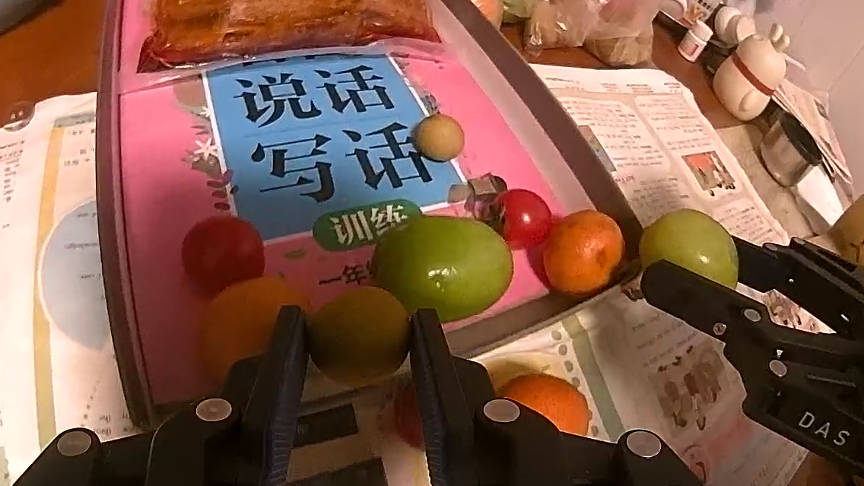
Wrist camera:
the depth move for the small olive-yellow fruit @ 360,334 to reach the small pale round fruit @ 438,136, relative to the camera, is farther
The vertical direction in the picture that takes the big green fruit @ 442,265 to the small pale round fruit @ 438,136 is up.
If the small pale round fruit @ 438,136 were picked up and set down at the grey tray @ 111,166, it would have traveled across the image to the left.
The depth of the small olive-yellow fruit @ 360,334 relative to the grey tray @ 111,166, from the camera's perspective: closer.
If the robot picked up the big green fruit @ 442,265, it would carry it to the grey tray @ 111,166 by moving it to the left in the frame.
